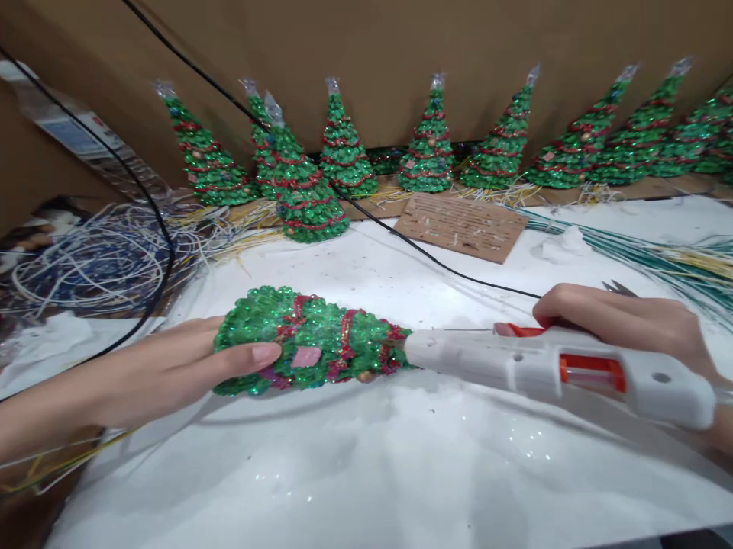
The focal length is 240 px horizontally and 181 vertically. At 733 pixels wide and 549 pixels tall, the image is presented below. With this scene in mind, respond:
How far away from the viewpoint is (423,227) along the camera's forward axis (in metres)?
0.341

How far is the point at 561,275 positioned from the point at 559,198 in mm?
222

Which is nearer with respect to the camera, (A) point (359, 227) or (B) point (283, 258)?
(B) point (283, 258)

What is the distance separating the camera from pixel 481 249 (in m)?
0.303

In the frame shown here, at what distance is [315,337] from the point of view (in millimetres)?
159

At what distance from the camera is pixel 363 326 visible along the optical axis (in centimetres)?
17.5

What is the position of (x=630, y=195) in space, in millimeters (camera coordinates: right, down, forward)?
(455, -183, 375)

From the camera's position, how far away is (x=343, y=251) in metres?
0.332

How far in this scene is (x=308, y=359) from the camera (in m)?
0.151

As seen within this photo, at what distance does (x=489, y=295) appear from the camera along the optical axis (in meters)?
0.255

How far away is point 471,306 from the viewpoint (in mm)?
246

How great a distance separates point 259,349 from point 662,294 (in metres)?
0.388

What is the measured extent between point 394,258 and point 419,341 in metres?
0.196

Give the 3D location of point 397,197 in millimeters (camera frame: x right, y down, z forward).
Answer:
(54, -176, 405)

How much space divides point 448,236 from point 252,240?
10.90 inches

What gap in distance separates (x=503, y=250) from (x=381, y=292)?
17.6 cm

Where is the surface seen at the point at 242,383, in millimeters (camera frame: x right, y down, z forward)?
(-72, 86, 149)

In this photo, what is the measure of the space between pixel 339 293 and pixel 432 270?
4.66 inches

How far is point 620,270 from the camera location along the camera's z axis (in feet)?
0.855
